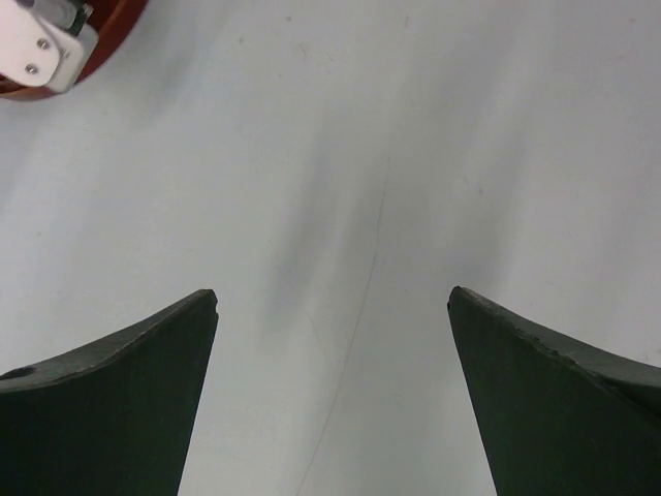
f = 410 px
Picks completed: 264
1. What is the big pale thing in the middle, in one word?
Surface
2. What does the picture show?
Two dark gripper fingers are over a mostly bare, pale grey surface with a thin crack-like line, and part of a reddish-brown round object holding something white is at the top left.
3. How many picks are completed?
264 picks have been completed.
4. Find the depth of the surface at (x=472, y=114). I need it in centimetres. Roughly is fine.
29
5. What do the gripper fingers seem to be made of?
Dark plastic or rubber
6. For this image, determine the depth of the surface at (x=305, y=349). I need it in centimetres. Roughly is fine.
30
